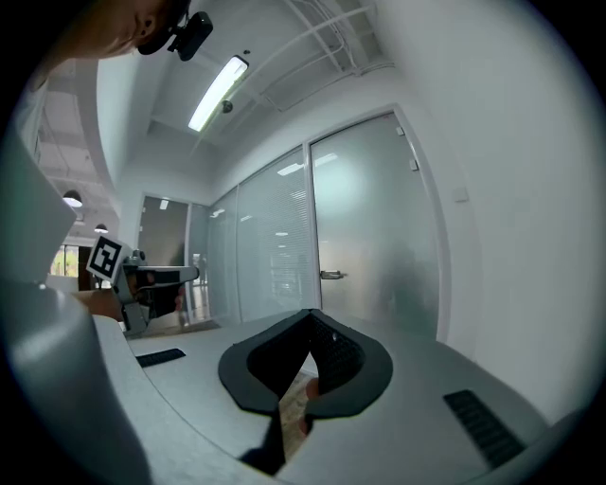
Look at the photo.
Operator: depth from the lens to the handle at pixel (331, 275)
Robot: About 110.0 centimeters.
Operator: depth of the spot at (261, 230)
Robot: About 154.7 centimeters.
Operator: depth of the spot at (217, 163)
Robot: About 264.1 centimeters.
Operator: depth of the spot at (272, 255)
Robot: About 143.0 centimeters.
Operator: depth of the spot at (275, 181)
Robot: About 149.4 centimeters.
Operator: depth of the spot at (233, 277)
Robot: About 184.0 centimeters.
